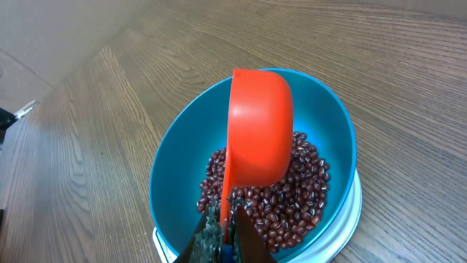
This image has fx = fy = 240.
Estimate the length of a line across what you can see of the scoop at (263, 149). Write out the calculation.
Actual size: about 2.9 cm
Edges: (227, 146), (290, 152)
Size in pixels = sqrt((290 - 227)^2 + (152 - 146)^2) = 63 px
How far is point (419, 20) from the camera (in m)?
0.298
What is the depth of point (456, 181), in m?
0.196
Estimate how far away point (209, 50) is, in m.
0.476
